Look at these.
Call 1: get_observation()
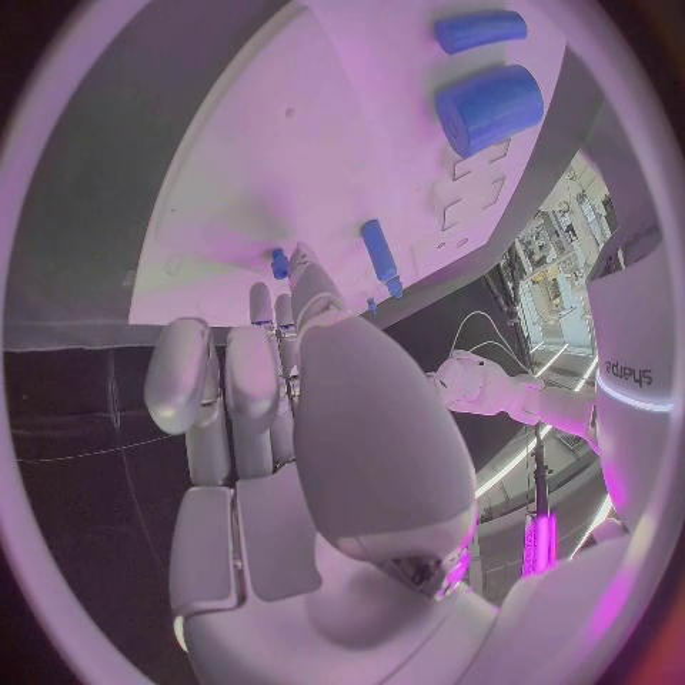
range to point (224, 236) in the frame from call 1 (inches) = 4.2
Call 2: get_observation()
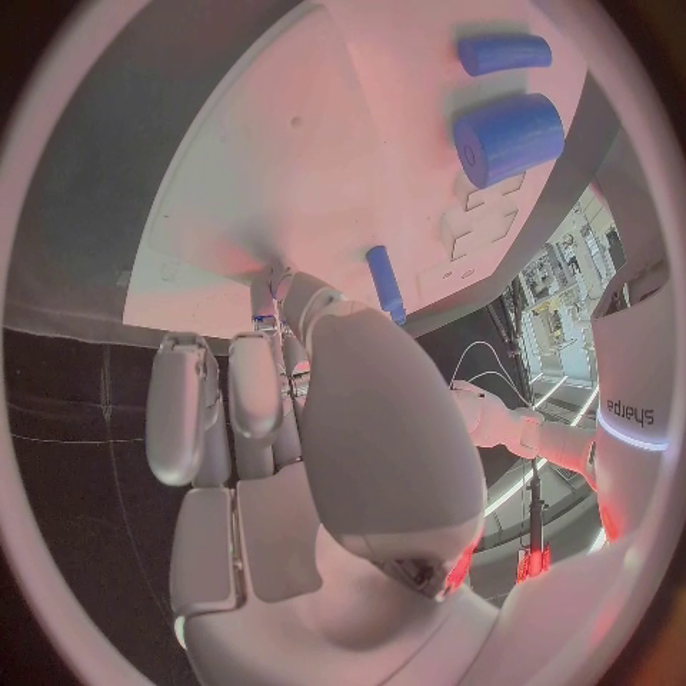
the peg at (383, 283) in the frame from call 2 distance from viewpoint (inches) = 5.2
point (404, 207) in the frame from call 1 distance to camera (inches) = 5.9
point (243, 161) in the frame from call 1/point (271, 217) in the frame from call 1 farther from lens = point (271, 217) in the frame from call 1
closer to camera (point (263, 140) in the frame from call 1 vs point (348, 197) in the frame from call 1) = point (263, 140) in the frame from call 1
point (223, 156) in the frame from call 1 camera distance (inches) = 2.6
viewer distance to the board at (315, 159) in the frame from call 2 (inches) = 3.0
